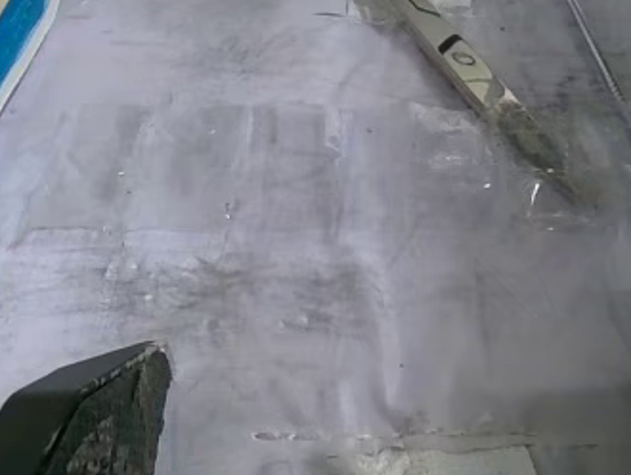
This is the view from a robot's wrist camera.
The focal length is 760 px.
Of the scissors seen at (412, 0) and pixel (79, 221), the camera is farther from the scissors seen at (412, 0).
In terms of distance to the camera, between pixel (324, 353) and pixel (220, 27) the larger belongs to pixel (220, 27).
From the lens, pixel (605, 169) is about 5.2 inches away.
